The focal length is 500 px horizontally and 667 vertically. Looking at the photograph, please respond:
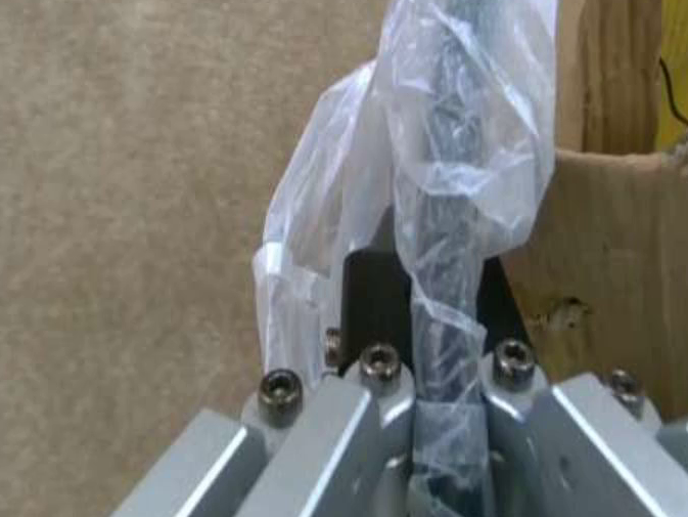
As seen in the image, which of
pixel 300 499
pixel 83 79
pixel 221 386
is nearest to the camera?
pixel 300 499

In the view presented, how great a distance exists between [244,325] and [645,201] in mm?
287

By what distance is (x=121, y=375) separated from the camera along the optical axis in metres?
0.348

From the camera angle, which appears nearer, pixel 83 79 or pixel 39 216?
pixel 39 216

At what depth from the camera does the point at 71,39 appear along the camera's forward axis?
0.416 metres

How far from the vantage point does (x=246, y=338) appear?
0.370 m

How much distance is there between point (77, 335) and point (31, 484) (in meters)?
0.074

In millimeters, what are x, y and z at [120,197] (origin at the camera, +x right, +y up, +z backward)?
(-169, 35, -384)

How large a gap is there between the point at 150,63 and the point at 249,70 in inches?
3.20

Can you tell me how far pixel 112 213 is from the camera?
37.9cm

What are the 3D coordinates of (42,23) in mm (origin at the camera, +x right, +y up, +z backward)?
(-248, 145, -415)

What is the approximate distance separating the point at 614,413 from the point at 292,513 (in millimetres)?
53

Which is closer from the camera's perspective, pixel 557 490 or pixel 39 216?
pixel 557 490

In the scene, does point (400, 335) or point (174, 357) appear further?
point (174, 357)

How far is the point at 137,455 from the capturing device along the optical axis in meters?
0.336

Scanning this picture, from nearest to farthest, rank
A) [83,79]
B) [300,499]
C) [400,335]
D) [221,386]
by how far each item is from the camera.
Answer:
1. [300,499]
2. [400,335]
3. [221,386]
4. [83,79]

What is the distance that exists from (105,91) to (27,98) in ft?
0.184

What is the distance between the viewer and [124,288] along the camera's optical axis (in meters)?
0.365

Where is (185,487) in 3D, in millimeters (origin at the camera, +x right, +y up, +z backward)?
(-23, -25, -73)

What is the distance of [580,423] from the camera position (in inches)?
3.08

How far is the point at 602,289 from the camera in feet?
0.478

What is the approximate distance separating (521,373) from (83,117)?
0.396m

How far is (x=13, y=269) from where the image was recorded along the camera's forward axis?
1.166 ft
